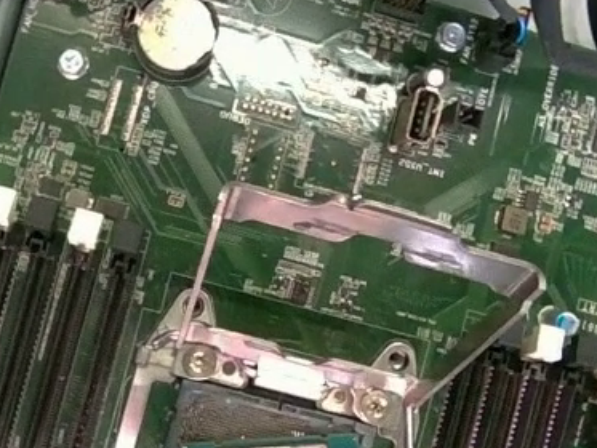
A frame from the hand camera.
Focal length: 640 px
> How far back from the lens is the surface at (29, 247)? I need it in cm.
About 14.4cm from the camera.
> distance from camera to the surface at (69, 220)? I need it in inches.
I'd estimate 6.1in.
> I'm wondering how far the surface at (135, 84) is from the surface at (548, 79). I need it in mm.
About 112mm.
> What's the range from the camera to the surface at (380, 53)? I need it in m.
That's 0.174m.
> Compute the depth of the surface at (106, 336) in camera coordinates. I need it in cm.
Around 15.6cm.
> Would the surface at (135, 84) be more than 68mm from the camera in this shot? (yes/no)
yes
